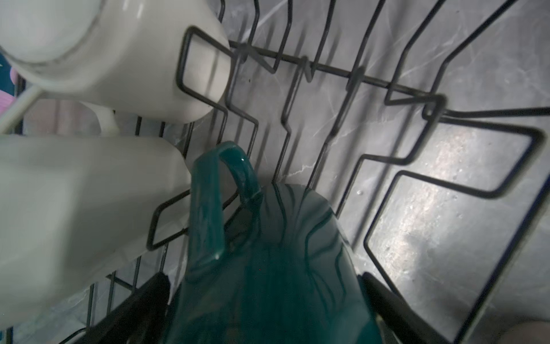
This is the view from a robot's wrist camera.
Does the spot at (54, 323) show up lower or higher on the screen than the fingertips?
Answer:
The spot at (54, 323) is lower in the camera image.
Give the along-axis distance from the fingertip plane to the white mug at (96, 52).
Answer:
22 mm or so.
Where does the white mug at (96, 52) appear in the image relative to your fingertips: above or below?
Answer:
In the image, the white mug at (96, 52) is above the fingertips.
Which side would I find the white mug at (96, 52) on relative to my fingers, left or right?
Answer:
Left, that's it.
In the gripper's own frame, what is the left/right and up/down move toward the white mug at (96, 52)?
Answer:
Shift 65 mm left and 94 mm up.
